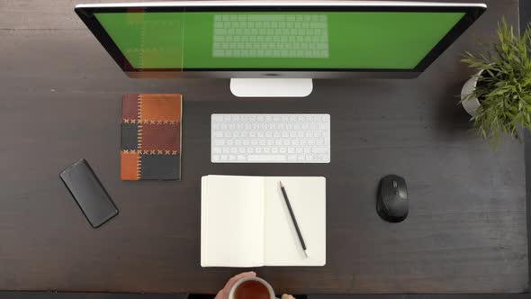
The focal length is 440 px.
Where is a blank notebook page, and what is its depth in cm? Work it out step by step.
Position in the image: (232, 221)
Edge pixels: (231, 266), (232, 176)
Span in the image = √((232 − 231)² + (266 − 176)²) = 90 px
True span ≈ 20.4 cm
Distance from the camera = focal length × true span ÷ span in the image = 440 × 20.4 ÷ 90 = 99.7 cm
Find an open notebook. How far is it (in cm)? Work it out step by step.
Position in the image: (261, 221)
Edge pixels: (201, 221), (325, 221)
Span in the image = 325 − 201 = 124 px
True span ≈ 28.6 cm
Distance from the camera = focal length × true span ÷ span in the image = 440 × 28.6 ÷ 124 = 101.5 cm
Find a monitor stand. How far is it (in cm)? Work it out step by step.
Position in the image: (271, 87)
Edge pixels: (230, 87), (312, 87)
Span in the image = 312 − 230 = 82 px
True span ≈ 19.6 cm
Distance from the camera = focal length × true span ÷ span in the image = 440 × 19.6 ÷ 82 = 105.2 cm
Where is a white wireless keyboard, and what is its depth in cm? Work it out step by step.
Position in the image: (270, 139)
Edge pixels: (211, 139), (329, 138)
Span in the image = √((329 − 211)² + (139 − 138)²) = 118 px
True span ≈ 28.1 cm
Distance from the camera = focal length × true span ÷ span in the image = 440 × 28.1 ÷ 118 = 104.8 cm
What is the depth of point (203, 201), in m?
1.024
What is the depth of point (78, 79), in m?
1.069
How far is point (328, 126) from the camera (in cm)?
106.0
